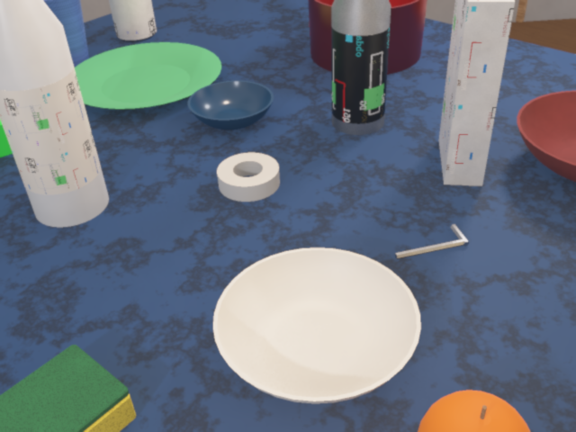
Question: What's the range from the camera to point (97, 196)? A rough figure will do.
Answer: I'd say 0.63 m.

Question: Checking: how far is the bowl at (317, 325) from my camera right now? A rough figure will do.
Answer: 0.50 m from the camera.

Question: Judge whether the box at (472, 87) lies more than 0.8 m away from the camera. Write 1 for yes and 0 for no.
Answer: 0

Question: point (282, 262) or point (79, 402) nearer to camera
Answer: Closer: point (79, 402)

